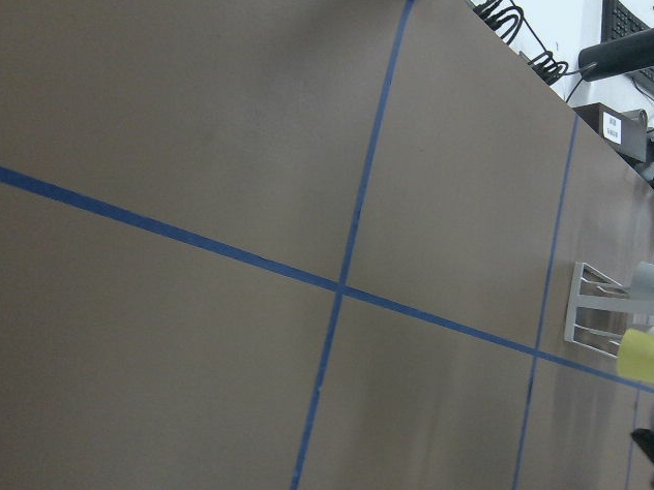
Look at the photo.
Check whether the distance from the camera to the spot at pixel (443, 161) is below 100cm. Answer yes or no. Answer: Yes
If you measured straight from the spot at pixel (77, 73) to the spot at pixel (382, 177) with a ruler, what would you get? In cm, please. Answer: From the spot at pixel (77, 73) to the spot at pixel (382, 177) it is 30.8cm.
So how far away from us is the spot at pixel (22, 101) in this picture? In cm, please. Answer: The estimated depth of the spot at pixel (22, 101) from the camera is 32.9cm.
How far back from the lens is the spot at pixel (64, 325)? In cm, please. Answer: The distance between the lens and the spot at pixel (64, 325) is 34.6cm.
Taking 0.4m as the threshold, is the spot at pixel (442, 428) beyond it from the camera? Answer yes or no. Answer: Yes
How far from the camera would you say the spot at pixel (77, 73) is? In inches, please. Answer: In camera coordinates, the spot at pixel (77, 73) has a depth of 13.8in.
